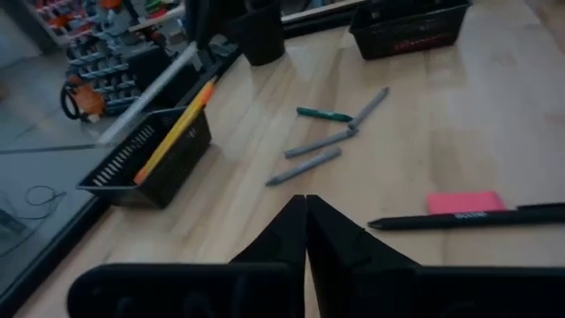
which direction should the gripper slide sideways so it gets closer to the pink eraser at (463, 202)?
Right
If the gripper picked up the black pen at (544, 215), would it bring it closer to the camera or farther from the camera to place it at the grey crayon at (332, 154)?
Farther
Ignoring left and right, is the pink eraser at (463, 202) up or down from the grey crayon at (332, 154) in the picture?
Down
Assuming the grey crayon at (332, 154) stays put, should the black pen at (544, 215) be carried down or up in the picture to reach it?
Up
Horizontally, relative to the grey crayon at (332, 154), is the black pen at (544, 215) left or right in the picture?
Right
